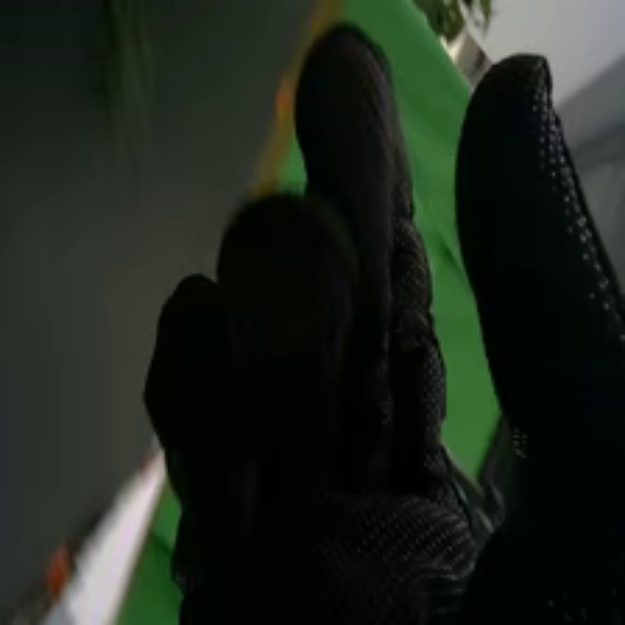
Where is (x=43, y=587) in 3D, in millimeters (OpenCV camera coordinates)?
(-178, 102, 205)

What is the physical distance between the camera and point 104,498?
253mm

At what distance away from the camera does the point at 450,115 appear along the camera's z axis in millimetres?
1328

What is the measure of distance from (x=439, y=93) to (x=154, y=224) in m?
1.383

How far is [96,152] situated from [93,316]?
0.059 metres

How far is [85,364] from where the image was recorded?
0.174 meters

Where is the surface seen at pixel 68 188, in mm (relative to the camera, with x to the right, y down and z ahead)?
(-100, -28, 126)

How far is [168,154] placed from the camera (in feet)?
0.593

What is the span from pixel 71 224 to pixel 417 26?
1453 millimetres

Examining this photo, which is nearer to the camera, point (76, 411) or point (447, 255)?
point (76, 411)

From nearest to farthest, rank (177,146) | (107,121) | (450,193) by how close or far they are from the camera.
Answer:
(107,121)
(177,146)
(450,193)

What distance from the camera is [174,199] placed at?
201 millimetres

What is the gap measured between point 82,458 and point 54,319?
0.084 m

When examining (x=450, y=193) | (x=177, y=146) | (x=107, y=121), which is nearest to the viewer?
(x=107, y=121)

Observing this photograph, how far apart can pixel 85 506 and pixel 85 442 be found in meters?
0.045

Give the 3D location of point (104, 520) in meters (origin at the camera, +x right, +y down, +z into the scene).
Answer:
(-0.181, 0.102, 0.268)

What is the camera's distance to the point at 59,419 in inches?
6.63

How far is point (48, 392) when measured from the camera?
154 millimetres

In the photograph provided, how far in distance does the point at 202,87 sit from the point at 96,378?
0.386 feet

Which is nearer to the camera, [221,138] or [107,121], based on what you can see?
[107,121]

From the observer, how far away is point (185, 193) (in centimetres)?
21.2

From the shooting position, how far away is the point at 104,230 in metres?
0.153
